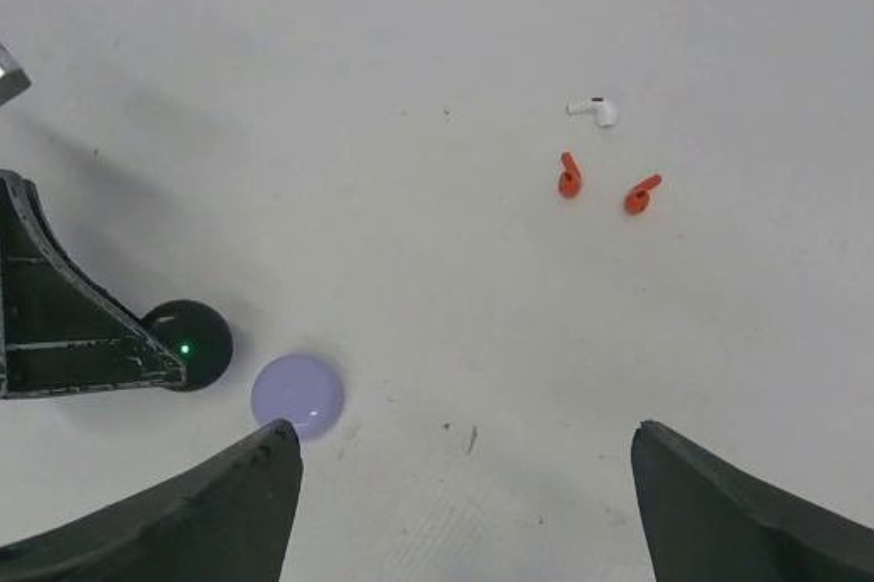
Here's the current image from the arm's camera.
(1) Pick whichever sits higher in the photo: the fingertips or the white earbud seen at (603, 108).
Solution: The white earbud seen at (603, 108).
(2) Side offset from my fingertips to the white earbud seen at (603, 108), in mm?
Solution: Right by 82 millimeters.
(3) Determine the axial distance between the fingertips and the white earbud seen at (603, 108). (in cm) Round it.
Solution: 30 centimeters.
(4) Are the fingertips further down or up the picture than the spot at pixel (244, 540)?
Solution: Up.
